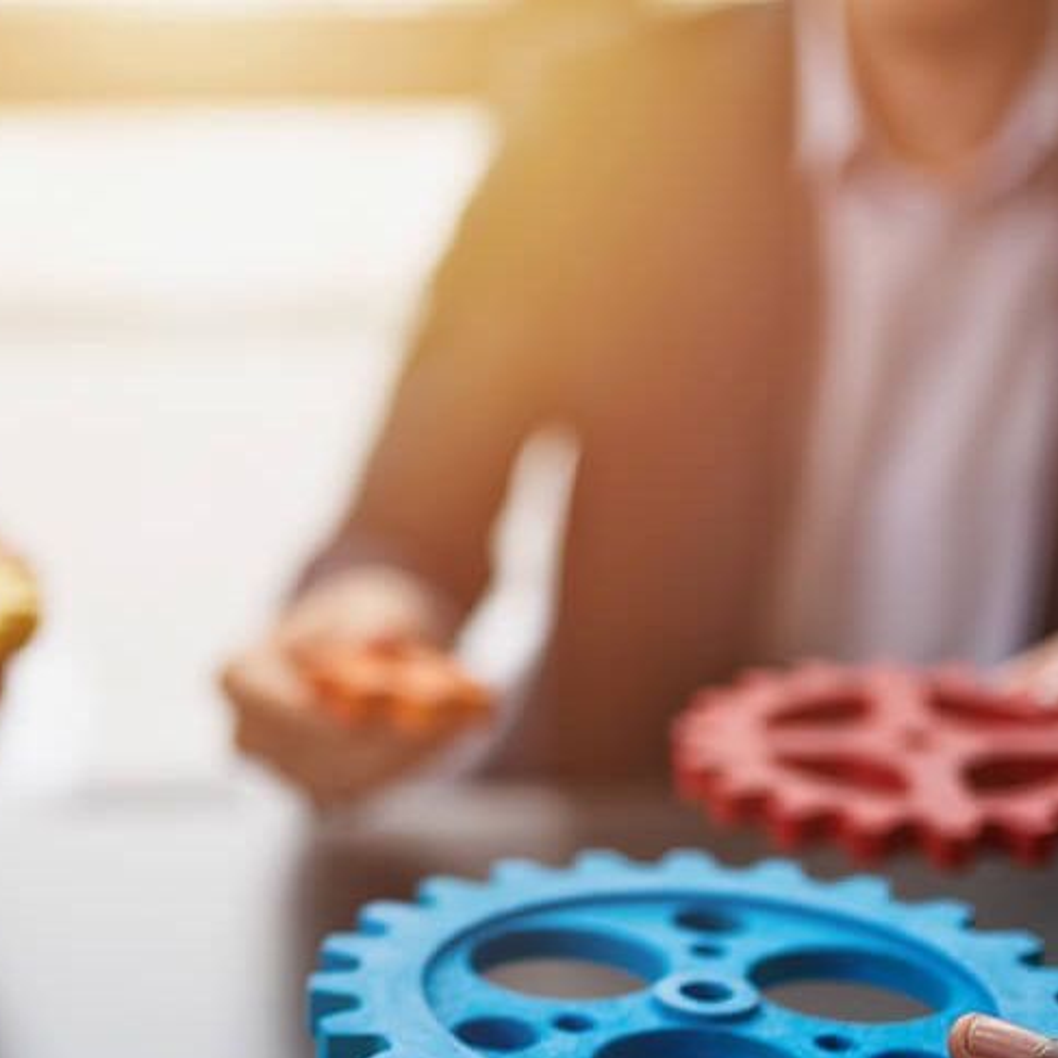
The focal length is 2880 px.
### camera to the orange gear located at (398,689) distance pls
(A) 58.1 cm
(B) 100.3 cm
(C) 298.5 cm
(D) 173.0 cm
(B)

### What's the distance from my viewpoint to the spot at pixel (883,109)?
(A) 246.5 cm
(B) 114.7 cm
(B)

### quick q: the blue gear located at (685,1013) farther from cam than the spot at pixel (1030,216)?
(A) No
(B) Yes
(A)

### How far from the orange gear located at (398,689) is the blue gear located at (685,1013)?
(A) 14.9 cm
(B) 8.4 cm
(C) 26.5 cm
(C)

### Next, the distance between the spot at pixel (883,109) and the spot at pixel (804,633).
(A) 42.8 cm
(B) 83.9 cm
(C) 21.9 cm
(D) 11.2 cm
(C)

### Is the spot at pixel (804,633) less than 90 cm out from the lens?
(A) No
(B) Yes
(A)

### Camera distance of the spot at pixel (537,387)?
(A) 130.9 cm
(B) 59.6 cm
(A)

